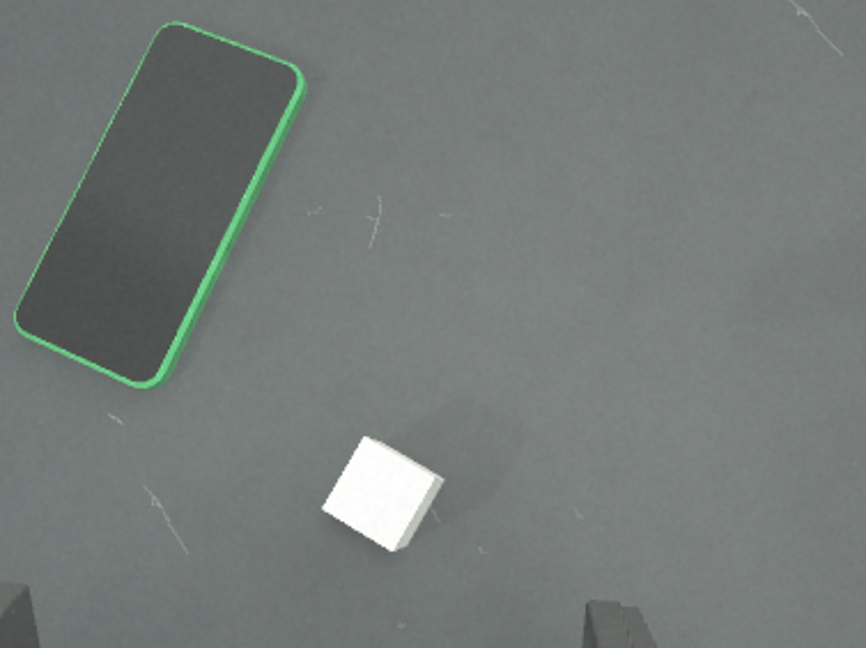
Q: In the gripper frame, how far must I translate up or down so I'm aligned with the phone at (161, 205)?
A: Up 5.9 cm
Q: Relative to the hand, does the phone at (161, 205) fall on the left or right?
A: Left
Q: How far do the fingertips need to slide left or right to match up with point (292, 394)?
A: Left 4.0 cm
